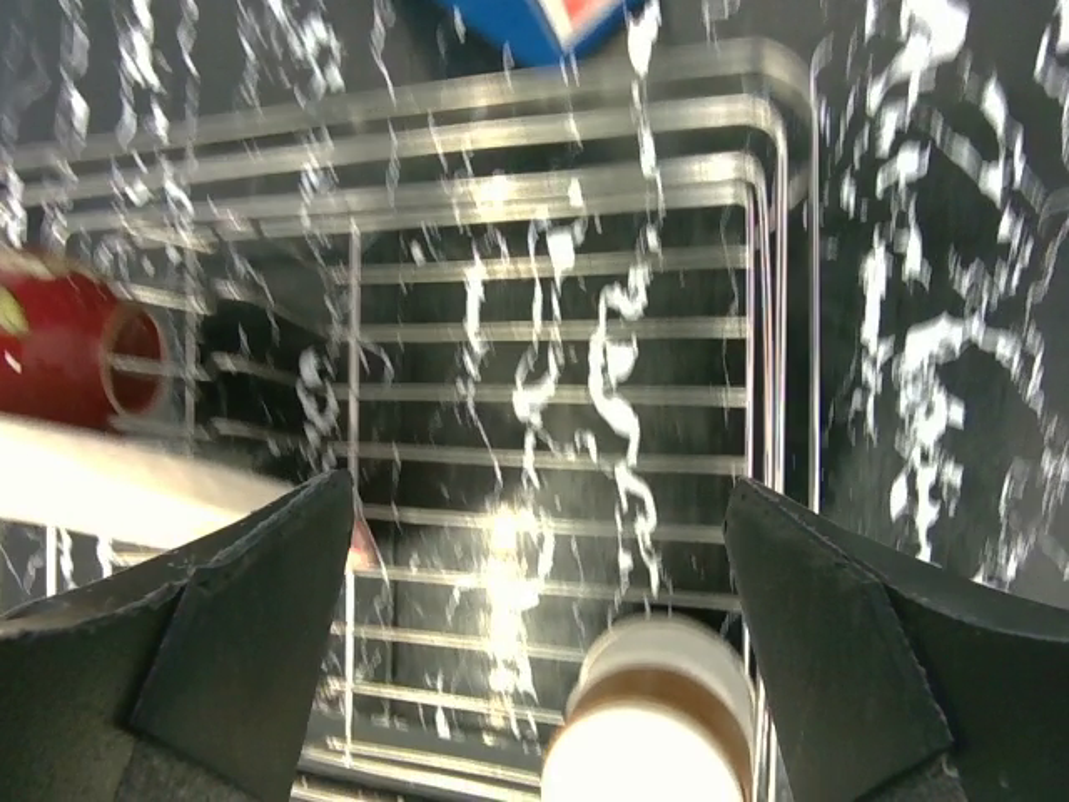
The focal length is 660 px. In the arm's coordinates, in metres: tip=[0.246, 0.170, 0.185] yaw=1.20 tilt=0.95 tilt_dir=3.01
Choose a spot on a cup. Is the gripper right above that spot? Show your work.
Cup: at (64, 324)
Where the gripper would land: (654, 462)
Gap right in the picture ≈ -0.243 m
Gap up in the picture ≈ 0.065 m
Picture right, in the arm's axes = (cos(yaw), sin(yaw)) = (cos(1.20), sin(1.20)) = (0.362, 0.932)
Picture up, in the arm's axes = (-sin(yaw), cos(yaw)) = (-0.932, 0.362)
Move = gap right × picture right + gap up × picture up = -0.243 × (0.362, 0.932) + 0.065 × (-0.932, 0.362) = (-0.149, -0.203) m
Target = tip + move = (0.246, 0.170) + (-0.149, -0.203) = (0.097, -0.033) m
Distance to move = √((-0.149)² + (-0.203)²) = 0.252 m
Lined up (within 0.02 m)? 0.252 ≥ 0.02, so no
